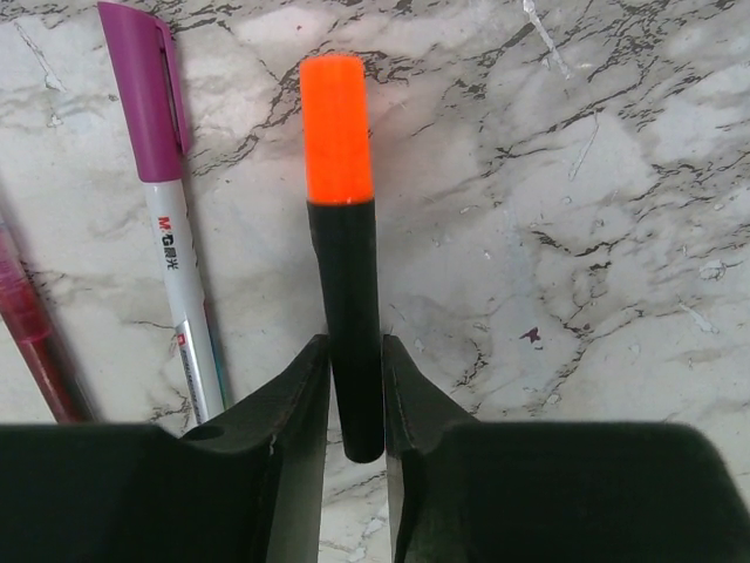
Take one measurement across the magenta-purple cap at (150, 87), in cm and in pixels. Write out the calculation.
Physical size ≈ 1.4 cm
Endpoints: (121, 94), (178, 81)
Size in the image = √((178 - 121)² + (94 - 81)²) = 58 px
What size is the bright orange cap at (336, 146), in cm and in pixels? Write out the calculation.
Physical size ≈ 3.2 cm
Endpoints: (330, 55), (341, 204)
Size in the image = √((341 - 330)² + (204 - 55)²) = 149 px
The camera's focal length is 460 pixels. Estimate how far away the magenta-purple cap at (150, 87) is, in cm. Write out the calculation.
Depth = focal length × physical size / size in the image = 460 × 1.4 / 58 = 11.1 cm
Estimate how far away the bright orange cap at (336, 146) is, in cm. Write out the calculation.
Depth = focal length × physical size / size in the image = 460 × 3.2 / 149 = 9.9 cm
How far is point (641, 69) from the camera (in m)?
0.13
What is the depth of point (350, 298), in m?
0.12
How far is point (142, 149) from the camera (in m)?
0.12
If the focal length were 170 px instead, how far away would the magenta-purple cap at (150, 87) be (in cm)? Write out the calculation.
Depth = focal length × physical size / size in the image = 170 × 1.4 / 58 = 4.1 cm
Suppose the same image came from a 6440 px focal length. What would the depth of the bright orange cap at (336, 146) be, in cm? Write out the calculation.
Depth = focal length × physical size / size in the image = 6440 × 3.2 / 149 = 138.3 cm
